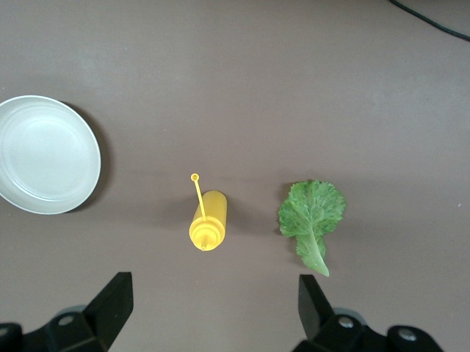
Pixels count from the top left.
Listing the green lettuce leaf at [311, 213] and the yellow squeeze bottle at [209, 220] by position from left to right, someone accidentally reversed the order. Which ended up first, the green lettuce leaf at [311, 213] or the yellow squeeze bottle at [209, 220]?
The green lettuce leaf.
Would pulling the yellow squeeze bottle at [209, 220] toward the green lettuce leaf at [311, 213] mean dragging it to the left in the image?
No.
